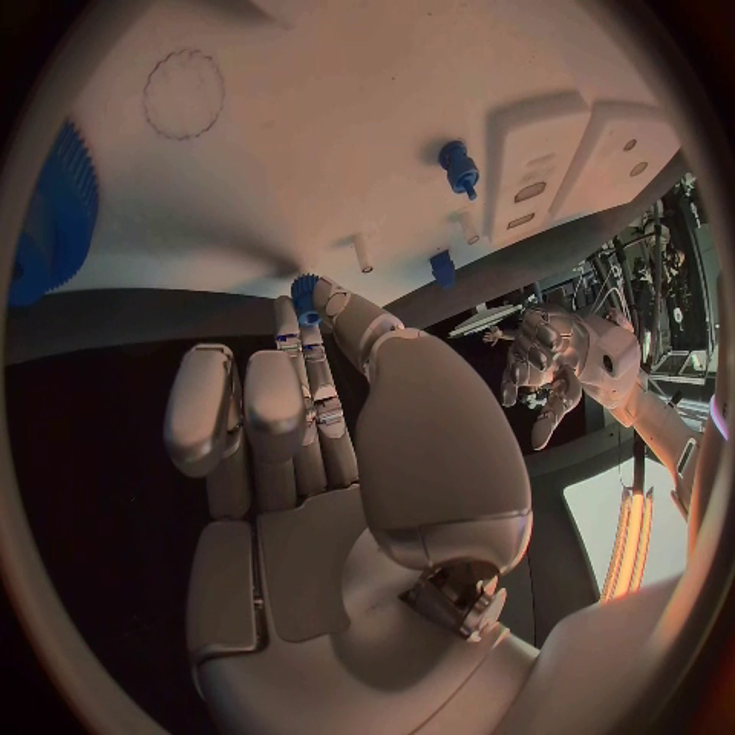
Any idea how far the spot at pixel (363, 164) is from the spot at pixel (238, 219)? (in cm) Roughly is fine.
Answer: 6 cm
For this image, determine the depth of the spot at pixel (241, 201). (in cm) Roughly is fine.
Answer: 6 cm
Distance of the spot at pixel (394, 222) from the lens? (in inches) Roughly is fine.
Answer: 4 in
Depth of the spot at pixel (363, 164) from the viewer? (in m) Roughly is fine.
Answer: 0.07 m
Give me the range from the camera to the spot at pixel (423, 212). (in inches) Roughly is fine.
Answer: 4 in
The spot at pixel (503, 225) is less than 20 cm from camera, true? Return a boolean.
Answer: true
